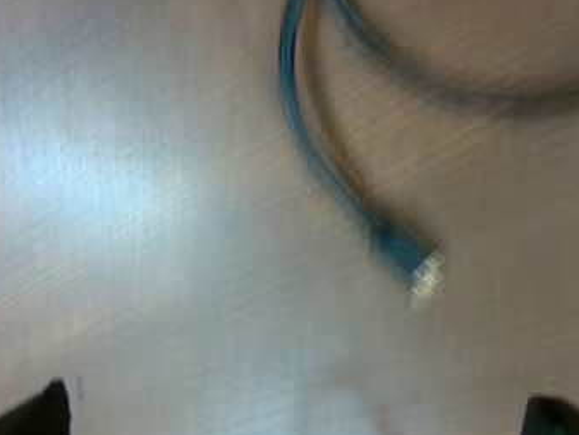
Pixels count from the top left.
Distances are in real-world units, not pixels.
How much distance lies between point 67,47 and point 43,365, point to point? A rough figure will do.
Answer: 15 cm
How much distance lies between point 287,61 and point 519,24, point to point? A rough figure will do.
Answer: 8 cm
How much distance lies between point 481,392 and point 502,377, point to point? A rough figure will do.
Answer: 1 cm
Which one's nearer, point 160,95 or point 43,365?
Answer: point 160,95
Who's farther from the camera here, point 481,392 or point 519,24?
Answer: point 481,392
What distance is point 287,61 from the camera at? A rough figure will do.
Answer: 19 cm
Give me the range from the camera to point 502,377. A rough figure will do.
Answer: 21 cm
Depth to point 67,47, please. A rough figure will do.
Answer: 21 cm
